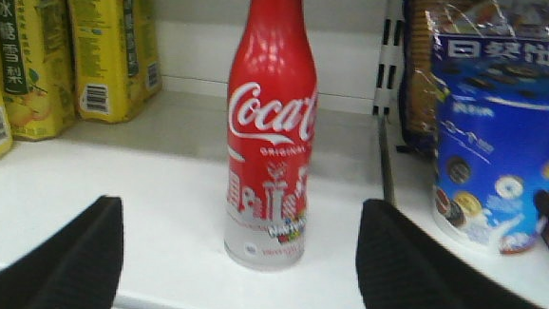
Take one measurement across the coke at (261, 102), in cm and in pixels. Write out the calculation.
Actual size ≈ 5.0 cm
Opposite edges: (227, 102), (317, 104)
Apparent size = sqrt((317 - 227)^2 + (104 - 102)^2) = 90 px
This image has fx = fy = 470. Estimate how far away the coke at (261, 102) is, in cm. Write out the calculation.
Depth = focal length * actual size / apparent size = 470 * 5.0 / 90 = 26.1 cm
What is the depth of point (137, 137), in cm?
46.2
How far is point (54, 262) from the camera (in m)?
0.083
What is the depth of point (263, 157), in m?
0.260
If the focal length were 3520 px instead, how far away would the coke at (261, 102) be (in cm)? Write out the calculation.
Depth = focal length * actual size / apparent size = 3520 * 5.0 / 90 = 195.6 cm
